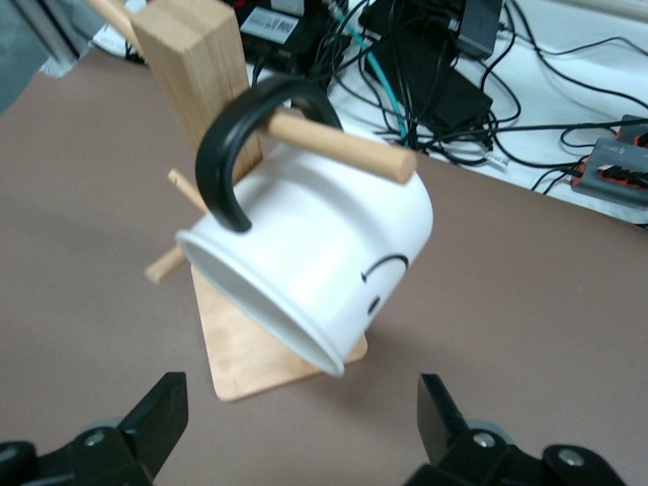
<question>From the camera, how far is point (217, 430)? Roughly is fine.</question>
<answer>15 inches.</answer>
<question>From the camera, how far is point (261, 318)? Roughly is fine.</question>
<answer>8 inches.</answer>
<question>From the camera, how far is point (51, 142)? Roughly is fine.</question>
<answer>20 inches.</answer>
